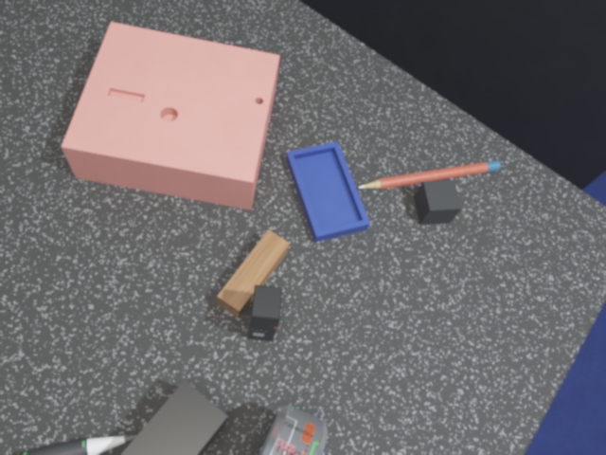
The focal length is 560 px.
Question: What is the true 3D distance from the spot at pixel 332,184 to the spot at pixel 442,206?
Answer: ~10.2 cm

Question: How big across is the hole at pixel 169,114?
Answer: ~1.5 cm

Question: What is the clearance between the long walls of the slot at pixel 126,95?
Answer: ~0.9 cm

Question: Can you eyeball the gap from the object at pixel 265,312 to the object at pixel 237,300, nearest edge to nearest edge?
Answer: ~0.4 cm

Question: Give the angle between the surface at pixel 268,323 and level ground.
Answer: ~90 deg

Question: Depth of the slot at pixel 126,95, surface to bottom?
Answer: ~0.4 cm

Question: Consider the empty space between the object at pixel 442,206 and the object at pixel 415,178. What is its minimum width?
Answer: ~1.1 cm

